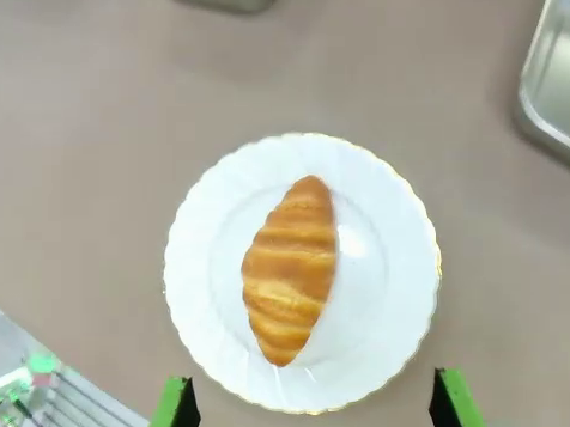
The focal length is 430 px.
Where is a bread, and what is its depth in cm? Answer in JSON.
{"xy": [291, 269], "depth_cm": 30.6}
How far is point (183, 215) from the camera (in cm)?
35.2
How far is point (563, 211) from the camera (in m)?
0.302
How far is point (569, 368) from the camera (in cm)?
30.9
